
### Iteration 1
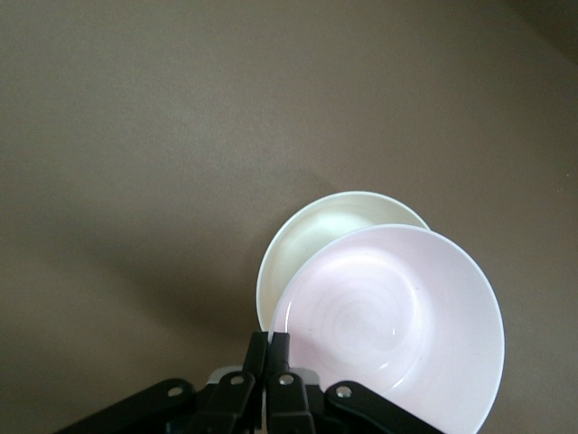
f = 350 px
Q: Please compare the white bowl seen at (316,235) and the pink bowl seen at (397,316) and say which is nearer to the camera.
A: I'd say the pink bowl.
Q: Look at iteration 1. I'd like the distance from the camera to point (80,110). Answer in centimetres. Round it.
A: I'd say 21 cm.
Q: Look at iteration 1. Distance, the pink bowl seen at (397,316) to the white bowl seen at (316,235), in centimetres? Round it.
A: That's roughly 7 cm.

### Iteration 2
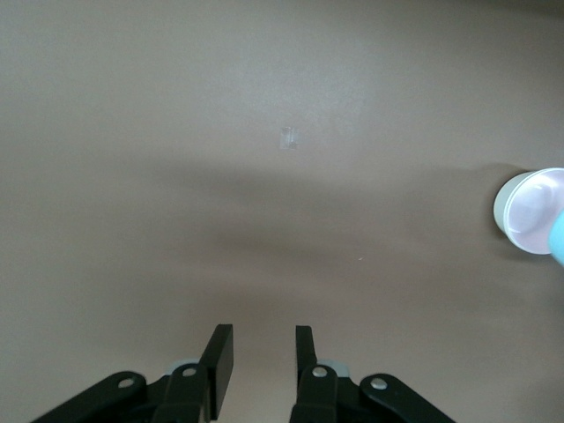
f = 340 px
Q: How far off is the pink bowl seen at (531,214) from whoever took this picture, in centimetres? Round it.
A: Roughly 48 cm.
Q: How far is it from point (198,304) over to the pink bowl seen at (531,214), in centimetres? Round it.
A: 51 cm or so.
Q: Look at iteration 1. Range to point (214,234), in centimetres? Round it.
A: Somewhere near 23 cm.
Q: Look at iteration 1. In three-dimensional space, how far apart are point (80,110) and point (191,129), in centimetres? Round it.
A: Around 7 cm.
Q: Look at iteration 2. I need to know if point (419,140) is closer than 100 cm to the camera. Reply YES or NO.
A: YES
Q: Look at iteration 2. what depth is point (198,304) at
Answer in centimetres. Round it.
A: Its depth is about 53 cm.
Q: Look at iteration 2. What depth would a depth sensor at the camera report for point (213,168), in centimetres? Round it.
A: I'd say 48 cm.
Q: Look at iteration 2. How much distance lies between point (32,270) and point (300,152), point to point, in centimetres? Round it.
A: ~45 cm
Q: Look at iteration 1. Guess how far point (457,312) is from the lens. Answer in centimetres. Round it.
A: The camera is 18 cm from point (457,312).
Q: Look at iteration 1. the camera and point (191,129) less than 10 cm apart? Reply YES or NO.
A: NO
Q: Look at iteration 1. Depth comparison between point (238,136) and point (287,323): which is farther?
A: Point (238,136) is the more distant one.
